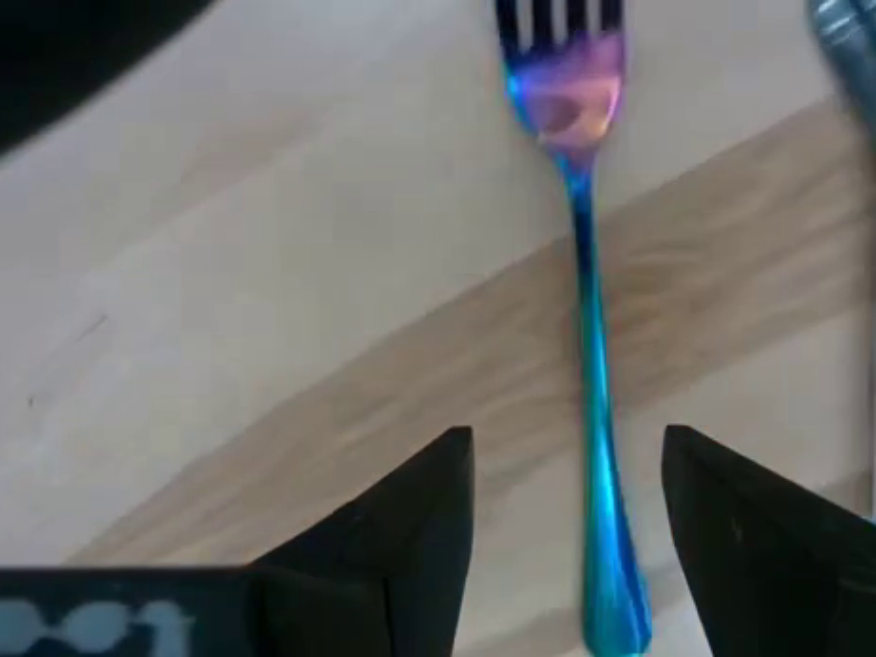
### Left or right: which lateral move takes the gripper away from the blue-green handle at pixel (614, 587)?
left

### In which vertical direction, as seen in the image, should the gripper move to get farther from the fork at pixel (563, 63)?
down

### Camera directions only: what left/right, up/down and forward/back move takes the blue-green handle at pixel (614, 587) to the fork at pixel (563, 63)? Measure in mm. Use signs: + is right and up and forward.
-18, +124, -47

